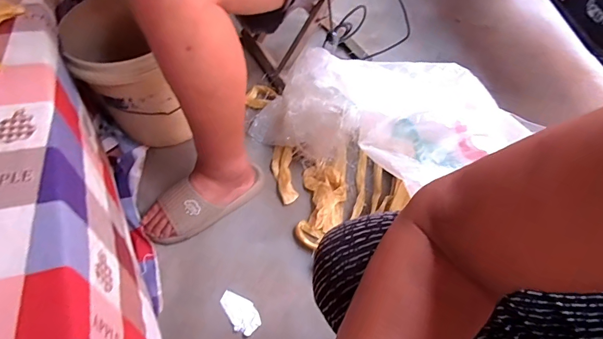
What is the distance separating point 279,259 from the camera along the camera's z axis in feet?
2.399

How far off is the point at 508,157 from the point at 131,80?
668 mm

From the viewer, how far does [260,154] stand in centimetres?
88.0

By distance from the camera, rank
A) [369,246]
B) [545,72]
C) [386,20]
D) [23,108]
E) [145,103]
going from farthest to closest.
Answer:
[386,20]
[545,72]
[145,103]
[23,108]
[369,246]

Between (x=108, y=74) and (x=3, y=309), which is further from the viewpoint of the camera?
(x=108, y=74)

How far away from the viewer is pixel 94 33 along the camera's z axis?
0.811 meters

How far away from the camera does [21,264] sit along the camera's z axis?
1.190 feet

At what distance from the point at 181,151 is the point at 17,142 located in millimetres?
471

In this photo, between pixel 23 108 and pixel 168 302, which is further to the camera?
pixel 168 302

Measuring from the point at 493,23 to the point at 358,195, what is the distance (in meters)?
0.755

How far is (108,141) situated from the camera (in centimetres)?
88.0

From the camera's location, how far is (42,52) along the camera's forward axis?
54.1cm

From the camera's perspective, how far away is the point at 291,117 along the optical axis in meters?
0.793

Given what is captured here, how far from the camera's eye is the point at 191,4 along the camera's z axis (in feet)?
1.584

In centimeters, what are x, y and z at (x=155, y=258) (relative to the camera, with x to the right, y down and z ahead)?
(-28.5, 17.4, 74.3)

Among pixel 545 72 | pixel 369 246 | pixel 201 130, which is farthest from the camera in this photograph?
pixel 545 72

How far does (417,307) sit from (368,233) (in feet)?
0.320

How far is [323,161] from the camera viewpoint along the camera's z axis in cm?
80.0

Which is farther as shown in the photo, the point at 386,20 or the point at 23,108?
the point at 386,20

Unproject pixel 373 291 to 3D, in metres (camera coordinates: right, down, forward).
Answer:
(0.046, 0.078, 0.242)

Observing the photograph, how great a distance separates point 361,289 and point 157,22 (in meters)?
0.424

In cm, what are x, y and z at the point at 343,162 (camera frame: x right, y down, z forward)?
(8.6, -1.4, 78.3)

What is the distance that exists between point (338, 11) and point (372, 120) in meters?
0.658
